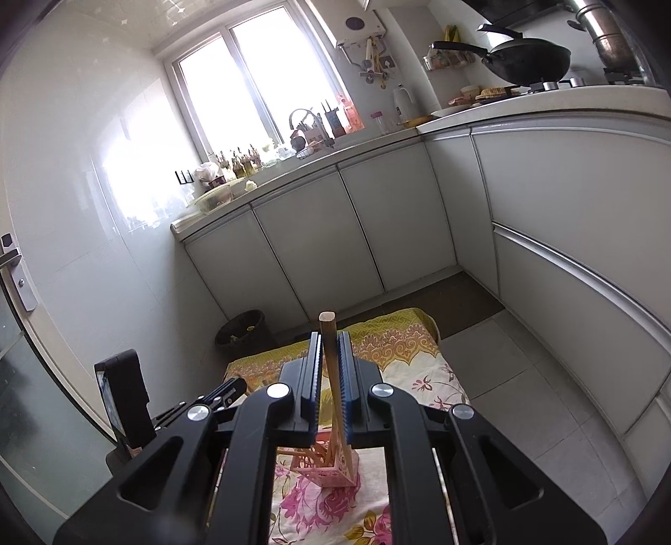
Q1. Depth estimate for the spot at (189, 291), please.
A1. 104.8 cm

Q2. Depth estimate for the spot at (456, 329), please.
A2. 96.1 cm

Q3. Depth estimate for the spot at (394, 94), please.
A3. 126.2 cm

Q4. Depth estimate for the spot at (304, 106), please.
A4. 144.5 cm

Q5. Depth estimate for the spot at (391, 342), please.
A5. 61.3 cm

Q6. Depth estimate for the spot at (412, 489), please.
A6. 4.0 cm

